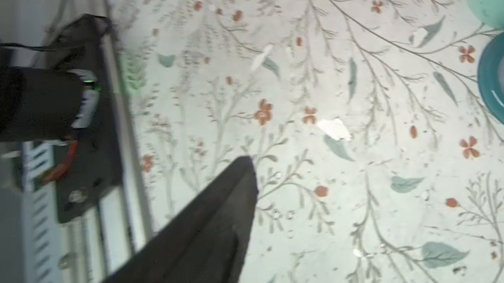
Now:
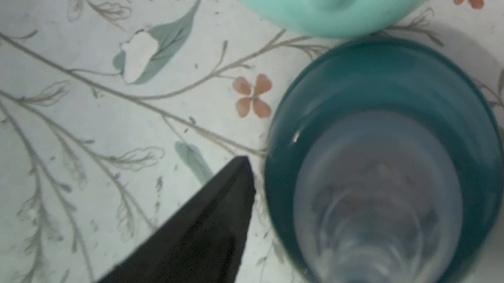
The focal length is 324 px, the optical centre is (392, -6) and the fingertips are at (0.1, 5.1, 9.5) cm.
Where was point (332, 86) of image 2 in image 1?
out of view
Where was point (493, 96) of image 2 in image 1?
out of view
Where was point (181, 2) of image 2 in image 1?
[437, 16]
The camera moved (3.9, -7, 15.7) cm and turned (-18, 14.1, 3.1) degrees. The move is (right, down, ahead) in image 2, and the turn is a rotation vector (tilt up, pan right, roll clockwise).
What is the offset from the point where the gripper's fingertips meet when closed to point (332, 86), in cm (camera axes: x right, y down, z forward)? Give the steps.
Same point in image 1: out of view, so can't triangulate
Depth by eye ≈ 8.3 cm
Right of the camera ≈ -1.5 cm
Down from the camera ≈ 2.2 cm
Offset = (right, down, depth) − fingertips = (-1.5, 2.2, 8.3) − (0.1, 5.1, 9.5) = (-1.6, -2.9, -1.2) cm
Between the fingers? no
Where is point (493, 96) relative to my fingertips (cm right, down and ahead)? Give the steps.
Same point in image 1: out of view, so can't triangulate
Depth by eye ≈ 9.9 cm
Right of the camera ≈ 3.1 cm
Down from the camera ≈ 2.9 cm
Offset = (right, down, depth) − fingertips = (3.1, 2.9, 9.9) − (0.1, 5.1, 9.5) = (3.0, -2.2, 0.4) cm
Between the fingers? maybe
